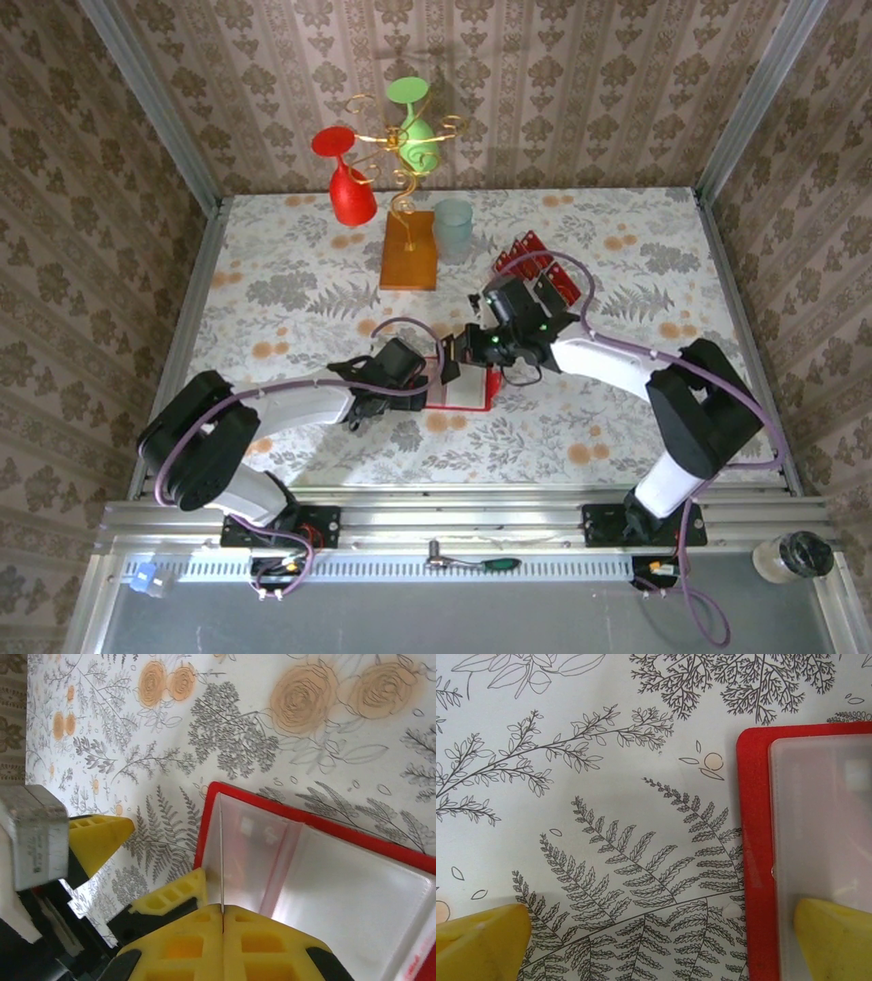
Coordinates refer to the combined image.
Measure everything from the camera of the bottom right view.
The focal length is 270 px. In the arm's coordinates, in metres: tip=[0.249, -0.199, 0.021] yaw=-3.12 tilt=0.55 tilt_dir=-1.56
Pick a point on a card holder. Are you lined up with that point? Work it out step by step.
Card holder: pixel (753, 825)
Spot straight below the gripper: (661, 909)
Error right in the image ≈ 0.035 m
Error up in the image ≈ 0.031 m
Image right, in the arm's axes = (cos(yaw), sin(yaw)) = (cos(-3.12), sin(-3.12)) = (-1.000, -0.022)
Image up, in the arm's axes = (-sin(yaw), cos(yaw)) = (0.022, -1.000)
Move = error right · image right + error up · image up = 0.035 · (-1.000, -0.022) + 0.031 · (0.022, -1.000) = (-0.034, -0.032) m
New position = tip + move = (0.249, -0.199) + (-0.034, -0.032) = (0.215, -0.231) m
Length of the move = √((-0.034)² + (-0.032)²) = 0.047 m
Lined up (within 0.02 m)? 0.047 ≥ 0.02, so no
